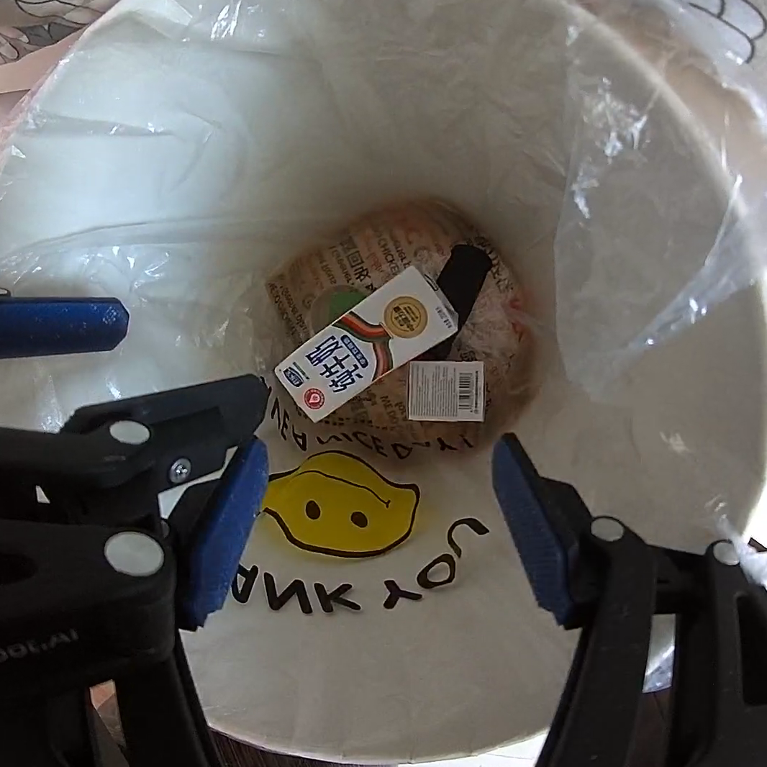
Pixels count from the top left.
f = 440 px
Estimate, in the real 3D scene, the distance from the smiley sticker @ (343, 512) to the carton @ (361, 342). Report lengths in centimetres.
10.6 cm
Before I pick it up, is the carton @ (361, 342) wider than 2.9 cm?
yes
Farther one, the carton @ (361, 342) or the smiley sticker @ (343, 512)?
the carton
